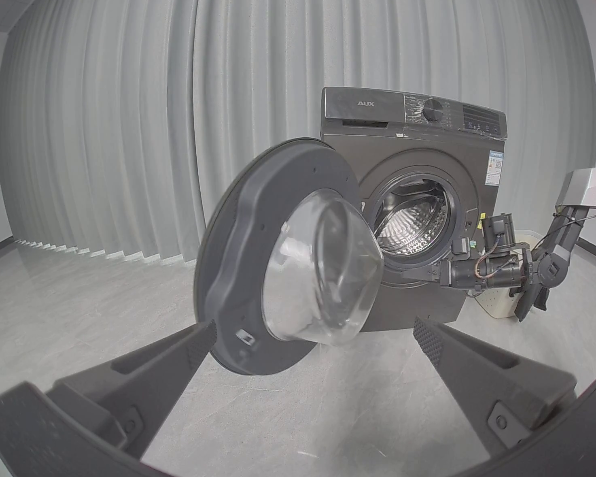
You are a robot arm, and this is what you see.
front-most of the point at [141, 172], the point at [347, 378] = the point at [347, 378]
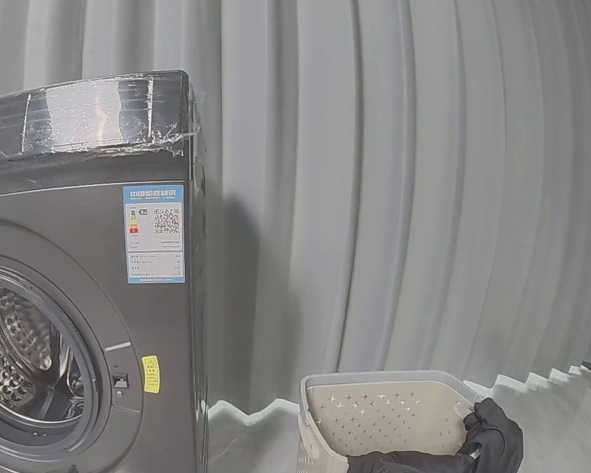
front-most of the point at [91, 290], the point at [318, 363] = the point at [91, 290]
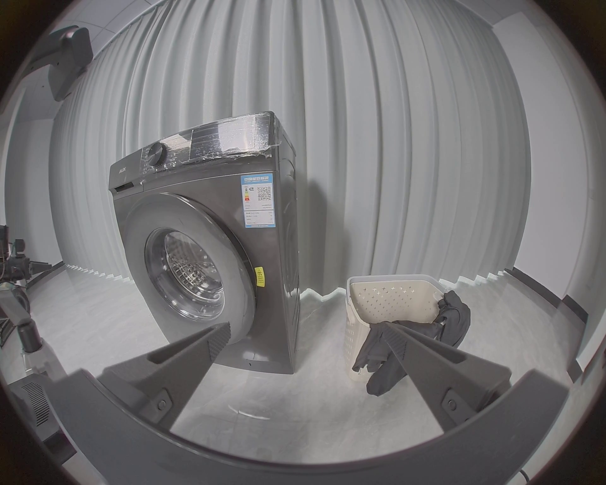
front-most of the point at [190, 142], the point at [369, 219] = the point at [190, 142]
